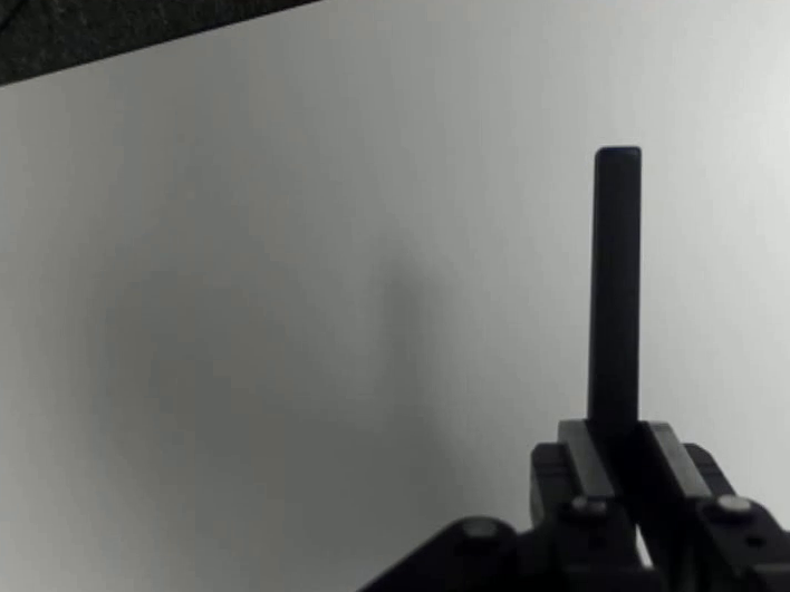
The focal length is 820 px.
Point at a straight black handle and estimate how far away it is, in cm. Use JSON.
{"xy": [617, 282], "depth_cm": 17.1}
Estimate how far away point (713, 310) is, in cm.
29.1
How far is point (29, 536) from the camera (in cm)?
35.8
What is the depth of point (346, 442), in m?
0.324
